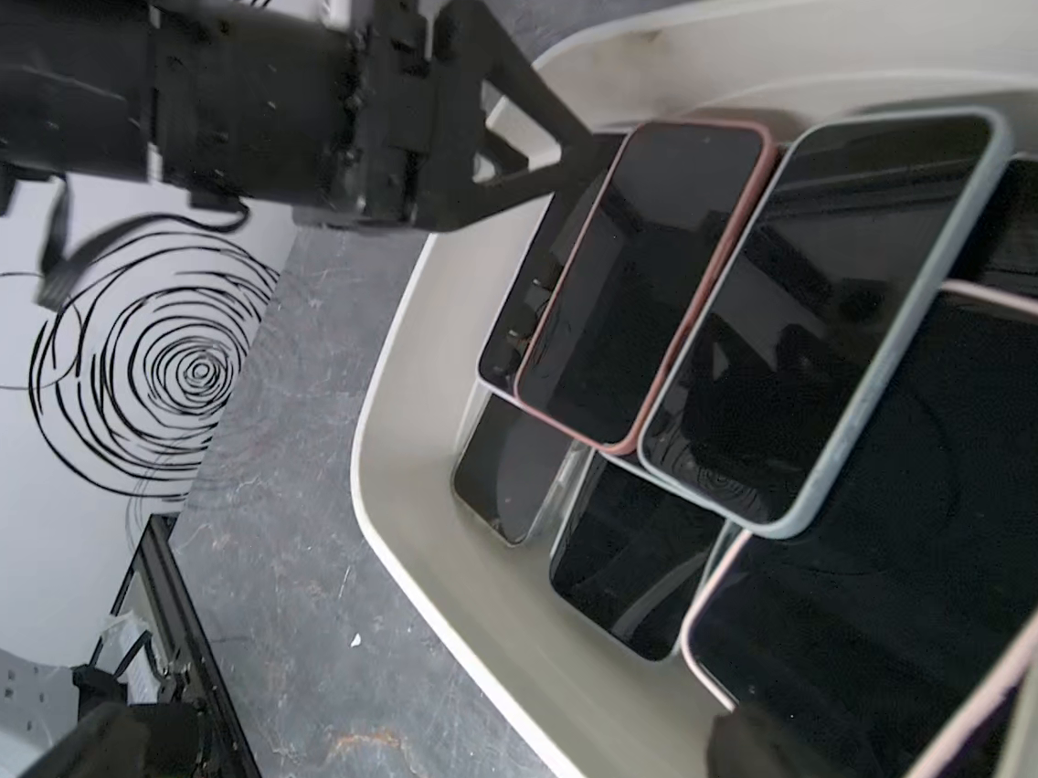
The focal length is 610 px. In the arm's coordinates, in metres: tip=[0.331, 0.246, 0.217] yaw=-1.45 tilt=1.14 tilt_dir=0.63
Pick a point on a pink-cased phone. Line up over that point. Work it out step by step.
Pink-cased phone: pixel (705, 121)
Going straight down, the gripper lands at: (800, 725)
Error right in the image: about 0.010 m, ignoring height (the point only appears left of the landing spot because of the viewpoint)
Error up in the image: about 0.247 m
Image right, in the arm's axes = (cos(yaw), sin(yaw)) = (cos(-1.45), sin(-1.45)) = (0.121, -0.993)
Image up, in the arm's axes = (-sin(yaw), cos(yaw)) = (0.993, 0.121)
Move = error right * image right + error up * image up = 0.010 * (0.121, -0.993) + 0.247 * (0.993, 0.121) = (0.246, 0.020) m
New position = tip + move = (0.331, 0.246) + (0.246, 0.020) = (0.577, 0.266) m
Distance to move = sqrt(0.246^2 + 0.020^2) = 0.247 m
Lined up before moving (within 0.02 m)? 0.247 >= 0.02, so no
